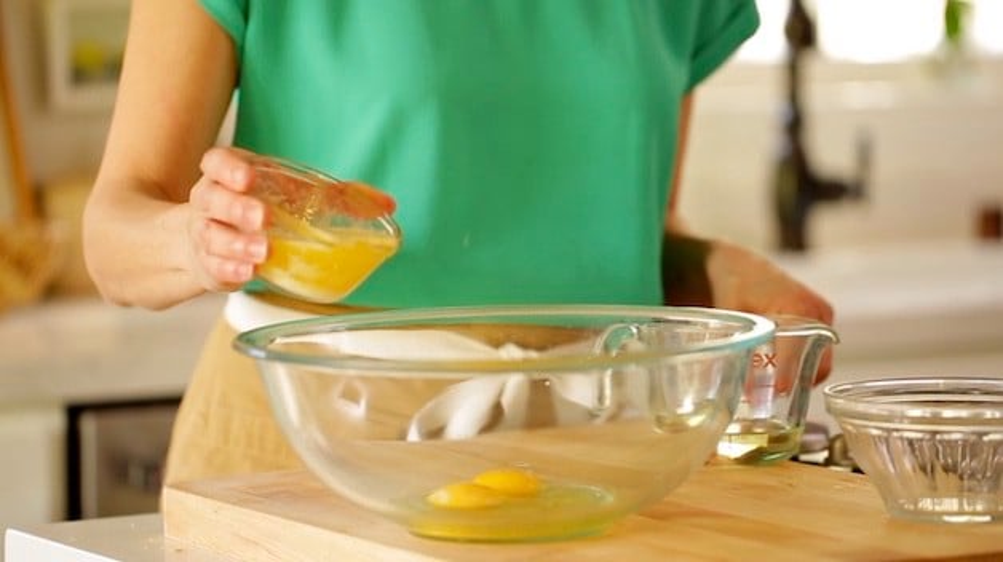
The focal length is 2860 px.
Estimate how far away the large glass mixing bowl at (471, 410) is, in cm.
136.5
